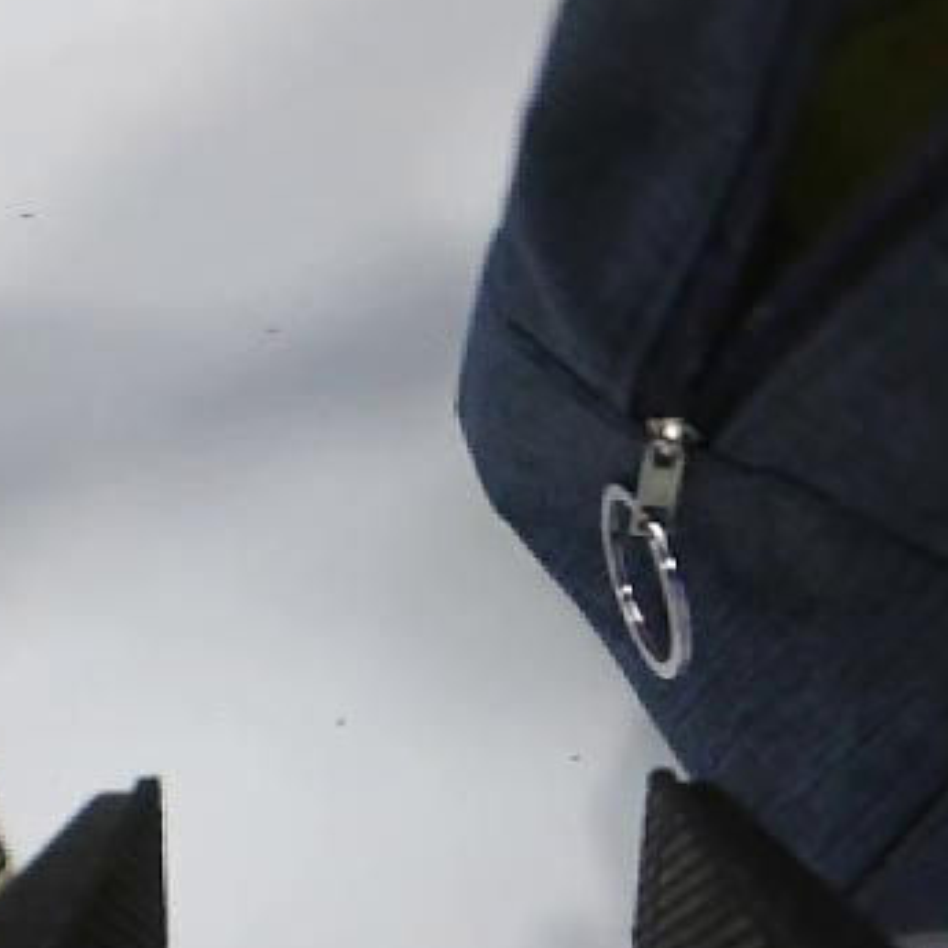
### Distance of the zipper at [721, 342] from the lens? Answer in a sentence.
The distance between the lens and the zipper at [721, 342] is 159mm.

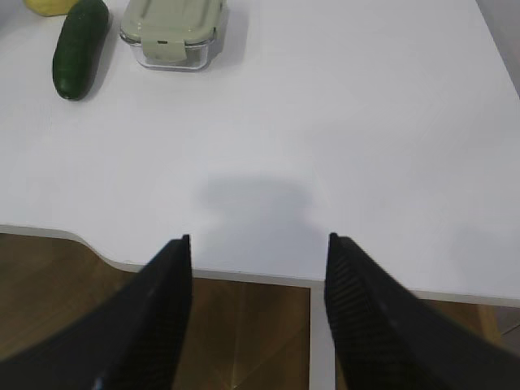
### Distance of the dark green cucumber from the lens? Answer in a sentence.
The distance between the lens and the dark green cucumber is 456mm.

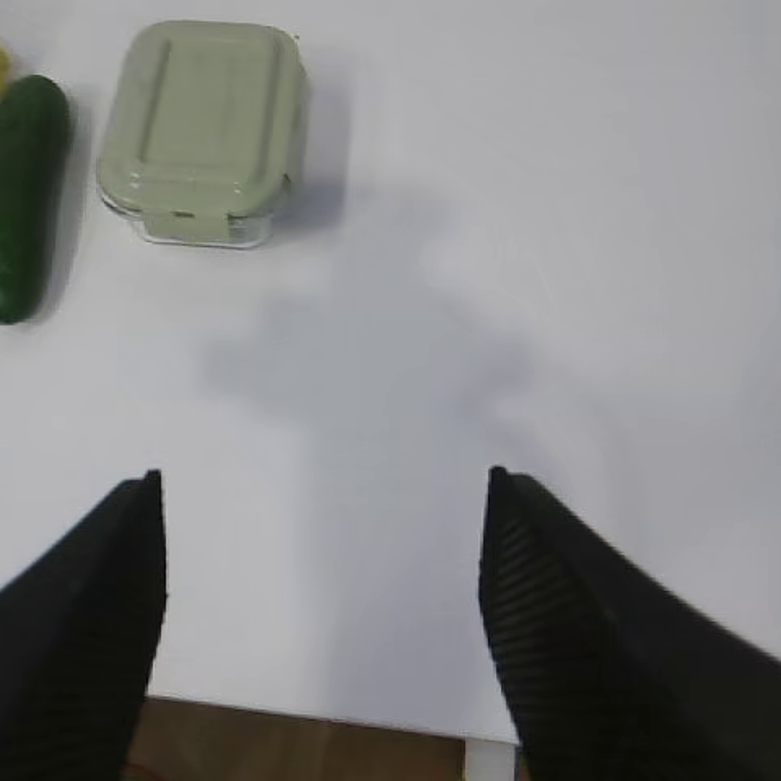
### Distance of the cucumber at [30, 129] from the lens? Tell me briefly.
The distance between the lens and the cucumber is 464mm.

